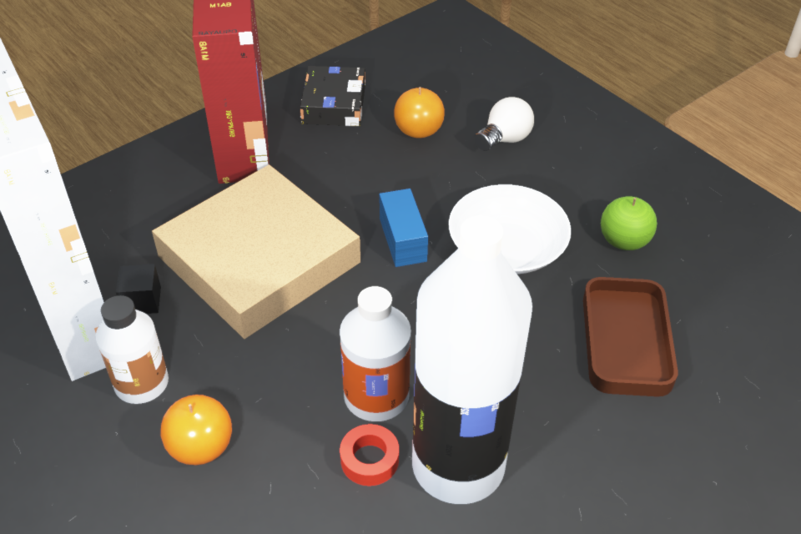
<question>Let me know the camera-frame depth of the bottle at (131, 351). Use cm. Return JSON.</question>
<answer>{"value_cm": 89.1}</answer>
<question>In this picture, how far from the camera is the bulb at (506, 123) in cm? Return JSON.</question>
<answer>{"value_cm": 117.9}</answer>
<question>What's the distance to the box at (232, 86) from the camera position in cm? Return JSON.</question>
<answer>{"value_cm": 106.2}</answer>
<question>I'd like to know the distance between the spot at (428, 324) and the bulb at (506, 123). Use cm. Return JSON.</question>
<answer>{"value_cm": 52.3}</answer>
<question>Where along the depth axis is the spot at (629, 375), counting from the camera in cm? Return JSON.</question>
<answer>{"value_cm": 97.2}</answer>
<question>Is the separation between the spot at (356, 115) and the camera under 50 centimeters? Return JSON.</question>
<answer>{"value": false}</answer>
